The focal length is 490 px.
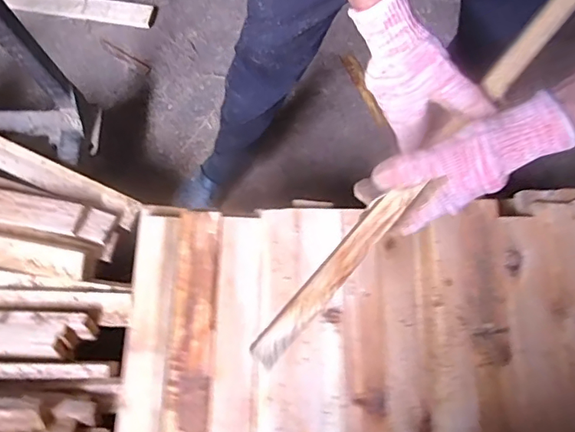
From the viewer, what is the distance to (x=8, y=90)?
116.2 centimetres

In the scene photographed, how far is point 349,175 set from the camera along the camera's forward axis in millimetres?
1114

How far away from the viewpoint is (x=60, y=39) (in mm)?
1154

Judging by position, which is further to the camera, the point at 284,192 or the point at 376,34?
the point at 284,192

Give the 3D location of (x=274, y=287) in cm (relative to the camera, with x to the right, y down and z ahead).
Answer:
(-1.8, 8.9, 62.5)

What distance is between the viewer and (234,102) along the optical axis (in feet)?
2.66

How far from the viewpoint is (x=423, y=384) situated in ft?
1.99

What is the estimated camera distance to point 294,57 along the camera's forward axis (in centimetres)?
68.0

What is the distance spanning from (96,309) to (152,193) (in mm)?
321

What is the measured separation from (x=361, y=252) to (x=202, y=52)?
92.8 cm

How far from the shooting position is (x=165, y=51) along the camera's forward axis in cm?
116.0

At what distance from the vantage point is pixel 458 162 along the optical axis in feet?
1.27

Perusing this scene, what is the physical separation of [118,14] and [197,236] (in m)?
0.79

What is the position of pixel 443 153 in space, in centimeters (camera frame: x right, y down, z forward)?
(12.1, -4.9, 38.5)

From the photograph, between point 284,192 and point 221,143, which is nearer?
point 221,143

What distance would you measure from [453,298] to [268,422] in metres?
0.27

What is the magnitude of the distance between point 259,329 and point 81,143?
22.13 inches

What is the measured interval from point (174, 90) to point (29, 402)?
2.346ft

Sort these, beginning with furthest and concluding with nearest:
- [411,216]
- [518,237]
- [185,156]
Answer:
[185,156]
[518,237]
[411,216]

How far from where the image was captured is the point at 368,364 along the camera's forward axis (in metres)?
0.61

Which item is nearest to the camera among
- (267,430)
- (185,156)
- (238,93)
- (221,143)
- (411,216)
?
(411,216)

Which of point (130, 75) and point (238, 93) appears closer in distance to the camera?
point (238, 93)

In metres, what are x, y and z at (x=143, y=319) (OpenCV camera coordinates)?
(-0.179, 0.128, 0.612)
